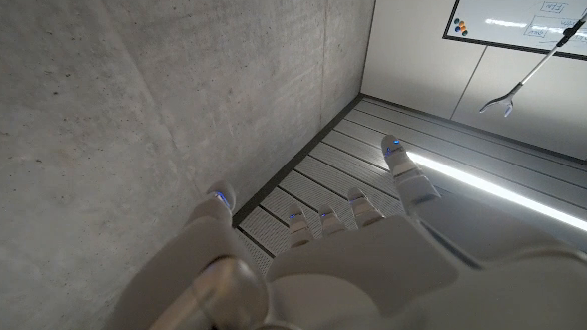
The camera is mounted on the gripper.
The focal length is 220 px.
what depth is the point at 512,120 at
A) 1.13 metres
B) 1.72 metres
=> B) 1.72 metres
The point at 125,119 or the point at 465,27: which one is farther away from the camera?
A) the point at 125,119
B) the point at 465,27
=> B) the point at 465,27
Depth estimate for the point at 373,148, please.
A) 5.48 metres
B) 1.84 metres
C) 3.18 metres
D) 9.45 metres
=> B) 1.84 metres
Say the depth of the point at 412,93.
A) 3.11 metres
B) 4.61 metres
C) 2.10 metres
D) 6.83 metres
=> C) 2.10 metres
How far off is the point at 506,51 from whoever took this picture?
A) 3.21 metres
B) 1.57 metres
C) 6.57 metres
=> B) 1.57 metres
How far do you reckon the point at 502,7 is from the point at 465,27?
A) 0.18 metres
B) 0.08 metres
=> A) 0.18 metres
what is distance of the point at 502,7 to the camera
A) 0.87 metres
B) 1.32 metres
=> B) 1.32 metres
